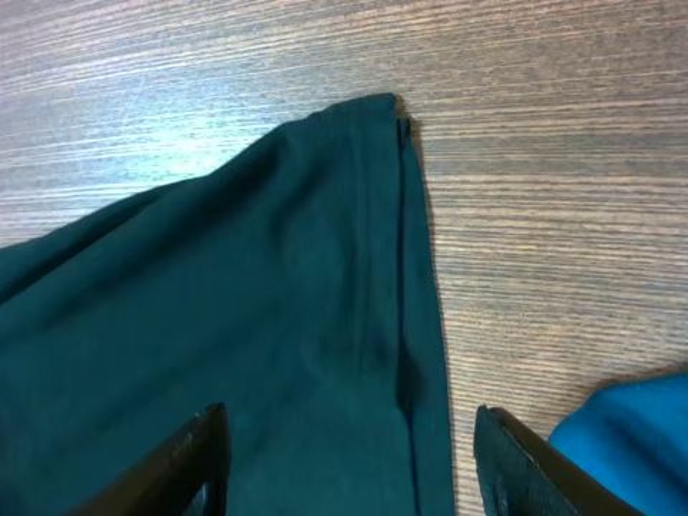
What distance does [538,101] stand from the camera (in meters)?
0.164

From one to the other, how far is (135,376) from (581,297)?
0.708ft

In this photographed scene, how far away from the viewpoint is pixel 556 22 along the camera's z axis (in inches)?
6.30

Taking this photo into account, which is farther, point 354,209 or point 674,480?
point 354,209

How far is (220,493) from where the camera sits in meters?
0.087

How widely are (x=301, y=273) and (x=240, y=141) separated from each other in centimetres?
6.8

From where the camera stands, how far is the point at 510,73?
0.167 metres

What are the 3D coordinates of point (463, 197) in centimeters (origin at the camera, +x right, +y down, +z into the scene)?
(4.6, -2.3, 17.6)

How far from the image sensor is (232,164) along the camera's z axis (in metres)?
0.207

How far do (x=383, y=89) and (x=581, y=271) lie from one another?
103 mm

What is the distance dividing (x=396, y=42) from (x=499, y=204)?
3.02 inches

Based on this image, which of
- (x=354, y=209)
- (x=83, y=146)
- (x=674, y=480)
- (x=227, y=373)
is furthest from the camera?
(x=83, y=146)

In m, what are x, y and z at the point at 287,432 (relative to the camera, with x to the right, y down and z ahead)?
(-0.025, 0.079, 0.211)

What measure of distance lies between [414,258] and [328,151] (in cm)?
5.8

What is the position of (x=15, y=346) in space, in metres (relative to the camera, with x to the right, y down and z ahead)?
(-0.195, 0.052, 0.282)

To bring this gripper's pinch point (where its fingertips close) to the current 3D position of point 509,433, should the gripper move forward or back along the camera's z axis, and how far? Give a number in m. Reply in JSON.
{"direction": "back", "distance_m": 0.018}

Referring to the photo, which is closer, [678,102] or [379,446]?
[678,102]

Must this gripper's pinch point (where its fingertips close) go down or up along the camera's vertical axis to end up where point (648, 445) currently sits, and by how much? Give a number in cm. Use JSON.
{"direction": "down", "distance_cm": 2.7}

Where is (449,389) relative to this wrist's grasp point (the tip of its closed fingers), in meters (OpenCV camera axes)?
(0.038, 0.017, 0.086)

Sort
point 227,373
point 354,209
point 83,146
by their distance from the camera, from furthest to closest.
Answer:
point 83,146 > point 227,373 > point 354,209

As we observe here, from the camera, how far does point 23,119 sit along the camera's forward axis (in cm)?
27.2

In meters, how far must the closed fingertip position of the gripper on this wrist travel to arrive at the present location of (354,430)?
0.109

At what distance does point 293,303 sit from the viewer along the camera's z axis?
0.678 feet

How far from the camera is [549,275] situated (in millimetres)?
165

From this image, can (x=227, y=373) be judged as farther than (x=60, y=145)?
No

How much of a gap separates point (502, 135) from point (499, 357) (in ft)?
0.272

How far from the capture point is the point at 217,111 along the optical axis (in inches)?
8.62
